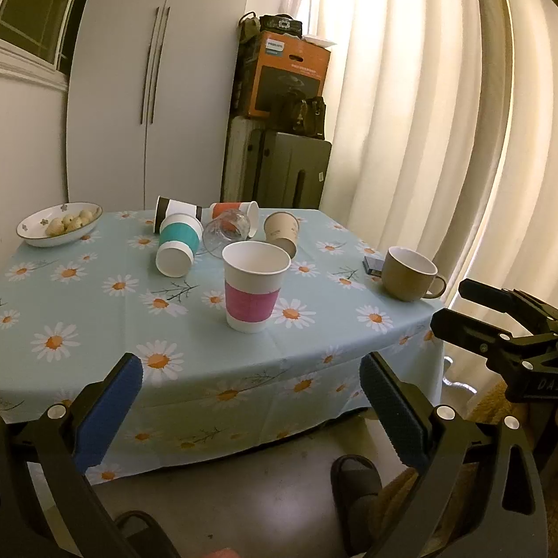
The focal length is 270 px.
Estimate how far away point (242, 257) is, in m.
0.314
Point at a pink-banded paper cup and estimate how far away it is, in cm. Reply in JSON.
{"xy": [254, 285], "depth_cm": 27.7}
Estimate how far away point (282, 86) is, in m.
1.202
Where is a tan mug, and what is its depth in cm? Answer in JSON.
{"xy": [409, 272], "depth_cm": 38.7}
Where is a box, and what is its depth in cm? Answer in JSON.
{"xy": [282, 74], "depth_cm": 115.6}
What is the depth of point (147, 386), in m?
0.238
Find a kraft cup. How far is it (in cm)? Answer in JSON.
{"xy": [282, 233], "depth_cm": 46.5}
